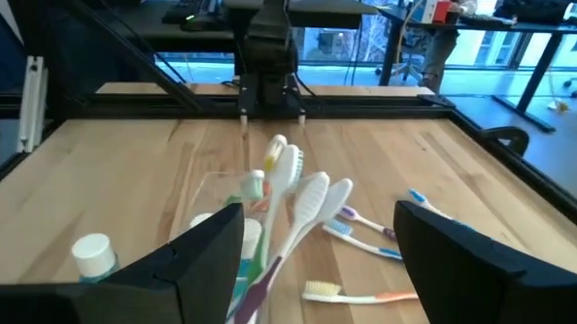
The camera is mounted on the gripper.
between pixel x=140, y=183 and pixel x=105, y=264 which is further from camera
pixel x=140, y=183

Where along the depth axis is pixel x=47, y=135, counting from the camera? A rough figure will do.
about 50 centimetres

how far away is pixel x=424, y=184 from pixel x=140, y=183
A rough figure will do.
about 39 centimetres

